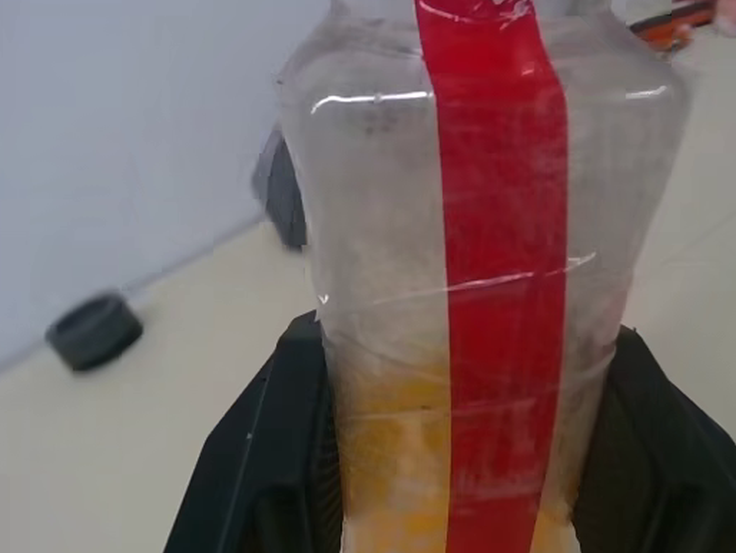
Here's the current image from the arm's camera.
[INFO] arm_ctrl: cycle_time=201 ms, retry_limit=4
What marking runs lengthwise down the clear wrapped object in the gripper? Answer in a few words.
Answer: A wide red stripe
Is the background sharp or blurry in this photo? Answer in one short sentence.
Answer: The background is blurry.
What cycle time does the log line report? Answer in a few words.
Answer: 201 ms
What's the straight distance from the spot at pixel x=447, y=161 over to the spot near x=411, y=540?
Answer: 4.9 cm
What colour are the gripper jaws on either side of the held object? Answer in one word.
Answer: Black
